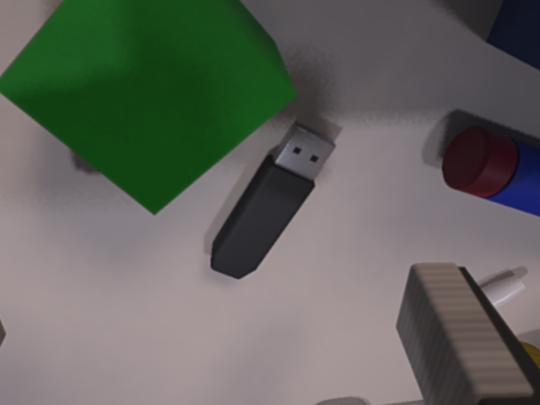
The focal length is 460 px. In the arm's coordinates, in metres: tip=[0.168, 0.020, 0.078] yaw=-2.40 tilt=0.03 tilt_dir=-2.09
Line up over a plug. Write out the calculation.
Plug: at (270, 201)
Going straight down, the gripper lands at: (202, 187)
Offset right in the image ≈ 0.018 m
Offset up in the image ≈ -0.001 m
Image right, in the arm's axes = (cos(yaw), sin(yaw)) = (cos(-2.40), sin(-2.40)) = (-0.737, -0.675)
Image up, in the arm's axes = (-sin(yaw), cos(yaw)) = (0.675, -0.737)
Move = offset right × image right + offset up × image up = 0.018 × (-0.737, -0.675) + (-0.001) × (0.675, -0.737) = (-0.014, -0.011) m
New position = tip + move = (0.168, 0.020) + (-0.014, -0.011) = (0.154, 0.009) m
Length of the move = √((-0.014)² + (-0.011)²) = 0.018 m
Lined up to begin with (within 0.02 m)? 0.018 < 0.02, so yes
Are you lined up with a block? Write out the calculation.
Block: at (149, 85)
Going straight down, the gripper lands at: (202, 187)
Offset right in the image ≈ -0.005 m
Offset up in the image ≈ 0.043 m
Image right, in the arm's axes = (cos(yaw), sin(yaw)) = (cos(-2.40), sin(-2.40)) = (-0.737, -0.675)
Image up, in the arm's axes = (-sin(yaw), cos(yaw)) = (0.675, -0.737)
Move = offset right × image right + offset up × image up = -0.005 × (-0.737, -0.675) + 0.043 × (0.675, -0.737) = (0.033, -0.028) m
New position = tip + move = (0.168, 0.020) + (0.033, -0.028) = (0.201, -0.008) m
Length of the move = √(0.033² + (-0.028)²) = 0.043 m
Lined up (within 0.02 m)? 0.043 ≥ 0.02, so no
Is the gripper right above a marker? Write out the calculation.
Marker: at (524, 178)
Going straight down, the gripper lands at: (202, 187)
Offset right in the image ≈ 0.081 m
Offset up in the image ≈ 0.009 m
Image right, in the arm's axes = (cos(yaw), sin(yaw)) = (cos(-2.40), sin(-2.40)) = (-0.737, -0.675)
Image up, in the arm's axes = (-sin(yaw), cos(yaw)) = (0.675, -0.737)
Move = offset right × image right + offset up × image up = 0.081 × (-0.737, -0.675) + 0.009 × (0.675, -0.737) = (-0.054, -0.061) m
New position = tip + move = (0.168, 0.020) + (-0.054, -0.061) = (0.114, -0.041) m
Length of the move = √((-0.054)² + (-0.061)²) = 0.081 m
Lined up (within 0.02 m)? 0.081 ≥ 0.02, so no
